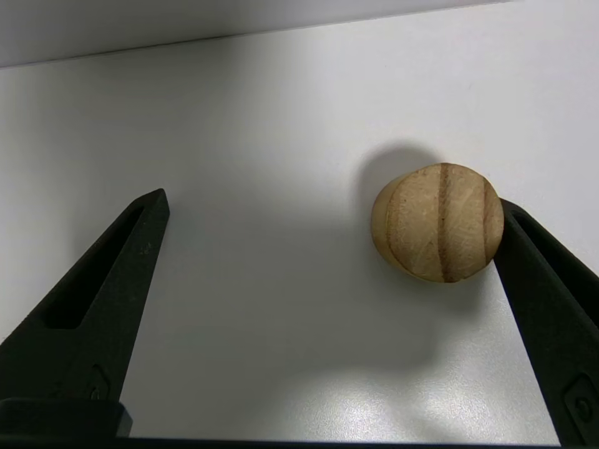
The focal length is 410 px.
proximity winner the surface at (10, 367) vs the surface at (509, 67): surface at (10, 367)
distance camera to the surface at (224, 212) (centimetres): 13.5
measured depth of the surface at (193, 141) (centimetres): 13.7
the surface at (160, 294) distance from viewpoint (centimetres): 13.1
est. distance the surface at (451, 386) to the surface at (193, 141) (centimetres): 12.0
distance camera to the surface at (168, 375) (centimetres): 12.8
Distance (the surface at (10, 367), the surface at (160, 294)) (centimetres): 6.4
